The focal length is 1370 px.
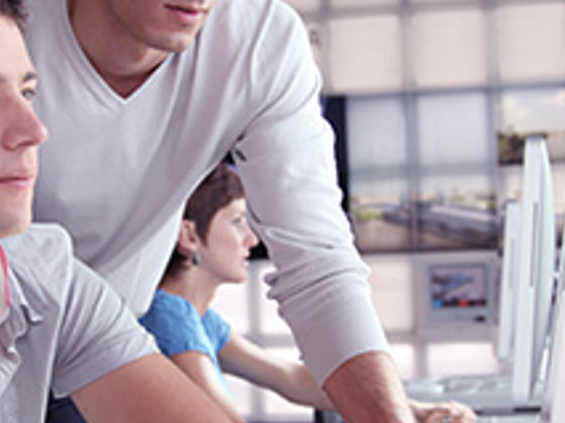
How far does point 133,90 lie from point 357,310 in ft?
1.67

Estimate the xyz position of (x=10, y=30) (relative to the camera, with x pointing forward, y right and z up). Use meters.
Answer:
(1.57, -0.31, 0.21)

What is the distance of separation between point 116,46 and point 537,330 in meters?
0.79

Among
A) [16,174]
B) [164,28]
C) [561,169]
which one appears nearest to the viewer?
[16,174]

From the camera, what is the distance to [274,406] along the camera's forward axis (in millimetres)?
9838

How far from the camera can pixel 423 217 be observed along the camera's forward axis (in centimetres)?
981

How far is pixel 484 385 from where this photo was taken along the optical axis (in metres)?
4.45

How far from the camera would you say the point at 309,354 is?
205 centimetres

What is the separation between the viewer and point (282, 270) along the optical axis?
2.17m

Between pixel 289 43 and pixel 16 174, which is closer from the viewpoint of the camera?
pixel 16 174

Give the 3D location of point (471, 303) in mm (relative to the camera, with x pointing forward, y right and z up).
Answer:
(9783, 1315, -643)

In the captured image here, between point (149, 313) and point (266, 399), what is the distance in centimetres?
702

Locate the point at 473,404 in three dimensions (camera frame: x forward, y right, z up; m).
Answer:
(3.67, 0.50, -0.51)

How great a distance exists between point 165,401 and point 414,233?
26.9 feet

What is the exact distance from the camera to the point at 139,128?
217 cm

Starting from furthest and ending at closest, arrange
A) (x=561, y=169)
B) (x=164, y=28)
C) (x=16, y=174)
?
(x=561, y=169) → (x=164, y=28) → (x=16, y=174)

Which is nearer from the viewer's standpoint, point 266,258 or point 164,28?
point 164,28

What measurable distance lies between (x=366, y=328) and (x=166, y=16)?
551 mm

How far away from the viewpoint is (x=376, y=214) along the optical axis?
9863mm

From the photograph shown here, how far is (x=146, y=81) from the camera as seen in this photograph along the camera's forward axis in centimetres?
217

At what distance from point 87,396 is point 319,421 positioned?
216cm

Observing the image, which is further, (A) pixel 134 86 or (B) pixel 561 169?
(B) pixel 561 169

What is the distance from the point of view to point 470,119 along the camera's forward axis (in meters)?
9.82
